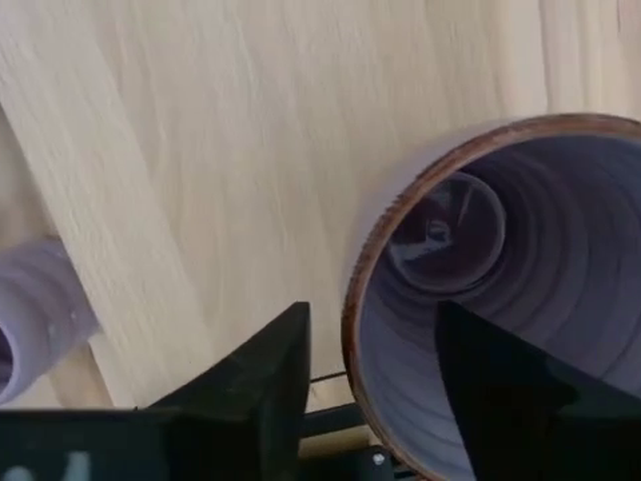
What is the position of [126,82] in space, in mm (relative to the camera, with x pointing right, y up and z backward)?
(-78, 64, -178)

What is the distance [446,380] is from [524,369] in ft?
0.10

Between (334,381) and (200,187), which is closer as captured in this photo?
(200,187)

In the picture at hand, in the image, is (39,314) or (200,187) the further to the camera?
(39,314)

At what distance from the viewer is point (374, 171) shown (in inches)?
7.19

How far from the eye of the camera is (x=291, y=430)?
8.2 cm

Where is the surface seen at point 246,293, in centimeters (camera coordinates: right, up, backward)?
(-3.3, -2.4, -19.7)

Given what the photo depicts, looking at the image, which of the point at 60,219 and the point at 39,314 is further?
the point at 39,314

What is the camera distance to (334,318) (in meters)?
0.20

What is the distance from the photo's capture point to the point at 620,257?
123mm

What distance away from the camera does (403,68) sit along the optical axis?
173mm

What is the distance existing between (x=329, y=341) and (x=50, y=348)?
18.9 centimetres

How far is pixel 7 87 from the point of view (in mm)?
179

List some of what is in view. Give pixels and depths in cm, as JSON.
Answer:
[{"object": "lavender mug", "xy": [554, 269], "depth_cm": 15.0}]

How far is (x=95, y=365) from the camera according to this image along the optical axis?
0.36 metres

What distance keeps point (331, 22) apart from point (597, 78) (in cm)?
23.9

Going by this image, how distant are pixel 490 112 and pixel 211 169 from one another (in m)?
0.12

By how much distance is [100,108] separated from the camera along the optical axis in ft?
0.59
